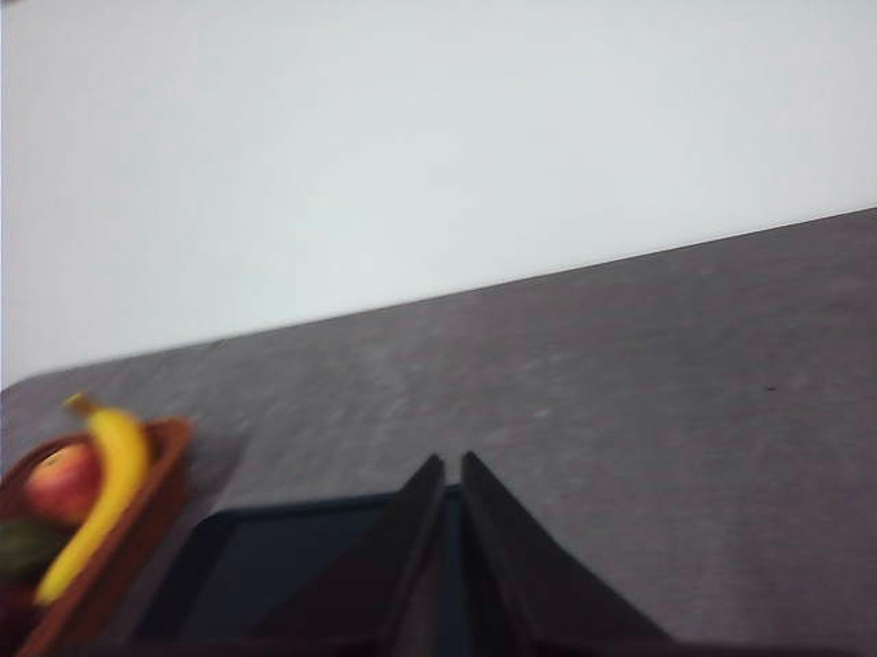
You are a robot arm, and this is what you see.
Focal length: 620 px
The fingertips will meet the black tray near x=273, y=561 after a gripper-frame move of 0.14 m left, 0.27 m down and 0.28 m forward.
